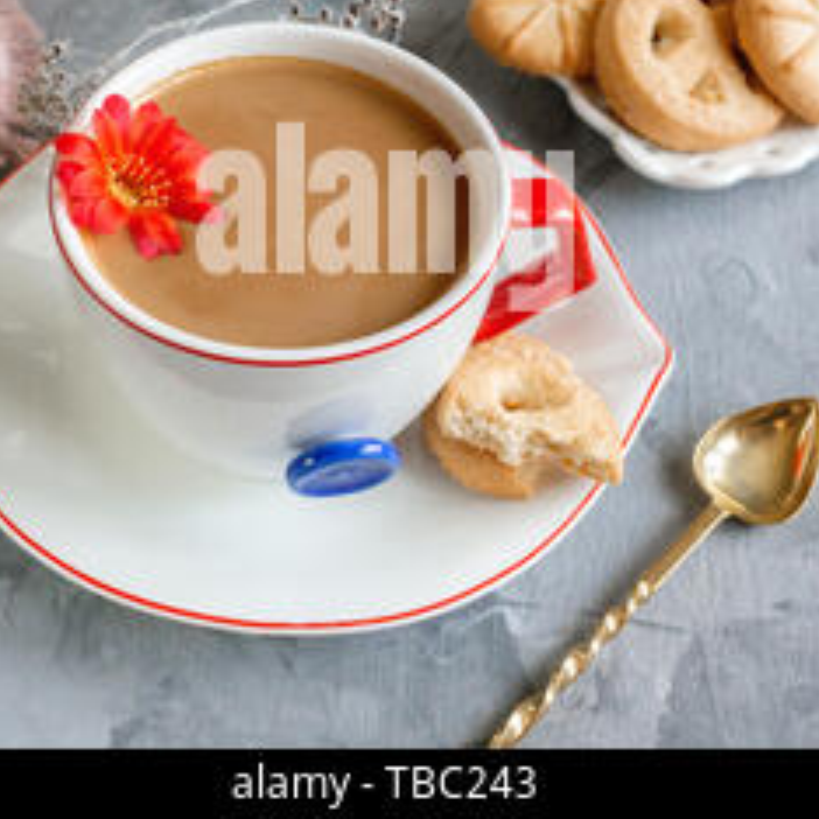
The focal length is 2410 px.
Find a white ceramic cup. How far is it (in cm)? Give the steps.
Location: (295, 379)
Opposite edges: (225, 463), (400, 50)
Span in the image = √((400 − 225)² + (463 − 50)²) = 449 px
Real span ≈ 9.0 cm
Distance from the camera = focal length × real span ÷ span in the image = 2410 × 9.0 ÷ 449 = 48.3 cm
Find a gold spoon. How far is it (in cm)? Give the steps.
Location: (733, 488)
Opposite edges: (495, 747), (817, 400)
Span in the image = √((817 − 495)² + (747 − 400)²) = 473 px
Real span ≈ 10.6 cm
Distance from the camera = focal length × real span ÷ span in the image = 2410 × 10.6 ÷ 473 = 54.0 cm
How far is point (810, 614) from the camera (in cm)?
52.2
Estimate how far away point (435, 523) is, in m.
0.504
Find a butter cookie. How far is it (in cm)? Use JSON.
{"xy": [677, 71], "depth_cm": 58.1}
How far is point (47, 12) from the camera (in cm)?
61.7
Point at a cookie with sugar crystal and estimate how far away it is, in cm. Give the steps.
Location: (523, 414)
Opposite edges: (442, 393), (617, 442)
Span in the image = √((617 − 442)² + (442 − 393)²) = 182 px
Real span ≈ 3.8 cm
Distance from the camera = focal length × real span ÷ span in the image = 2410 × 3.8 ÷ 182 = 50.3 cm
